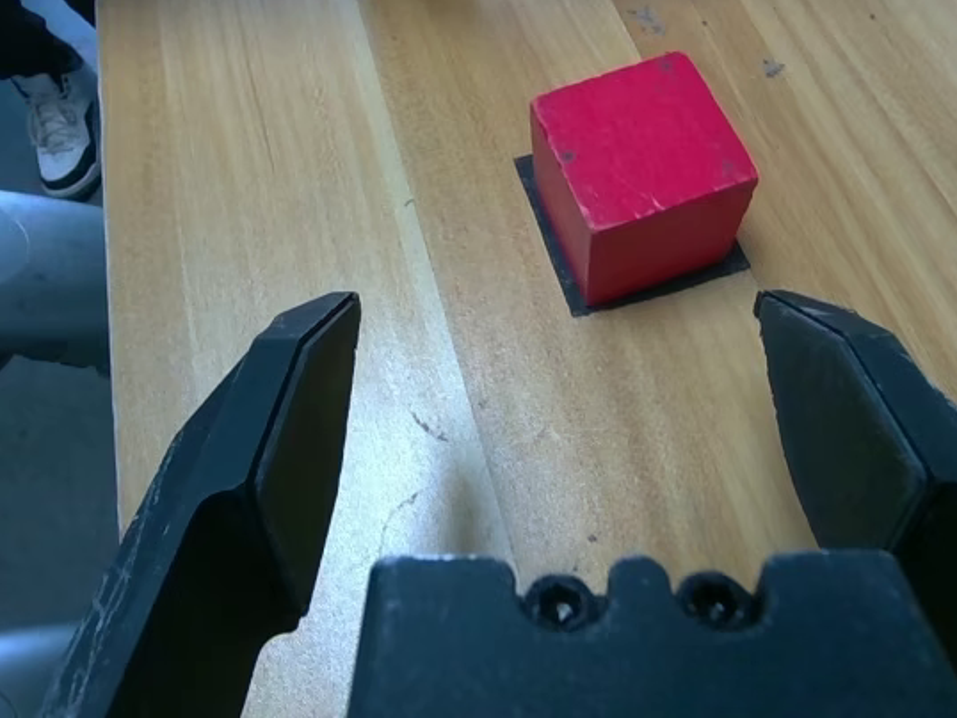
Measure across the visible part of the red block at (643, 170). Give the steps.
Real size ≈ 5.4 cm
Edge pixels: (607, 73), (682, 275)
Size in pixels = √((682 − 607)² + (275 − 73)²) = 215 px
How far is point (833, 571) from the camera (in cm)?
6.1
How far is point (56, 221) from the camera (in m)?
0.385
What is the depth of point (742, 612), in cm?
6.0
